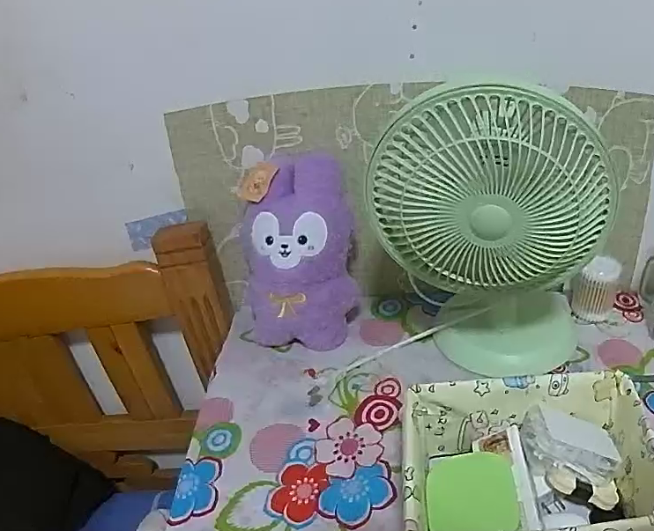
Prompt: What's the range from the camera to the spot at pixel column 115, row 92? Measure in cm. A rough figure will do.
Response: 62 cm

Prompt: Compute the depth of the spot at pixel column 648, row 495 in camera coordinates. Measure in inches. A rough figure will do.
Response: 13 in

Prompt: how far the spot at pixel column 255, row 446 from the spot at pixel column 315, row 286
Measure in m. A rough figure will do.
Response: 0.19 m

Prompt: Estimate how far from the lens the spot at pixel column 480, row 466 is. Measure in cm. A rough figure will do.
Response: 40 cm

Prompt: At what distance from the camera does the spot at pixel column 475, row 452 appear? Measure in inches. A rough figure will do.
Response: 17 in

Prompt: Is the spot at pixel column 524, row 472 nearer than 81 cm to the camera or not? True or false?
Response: true

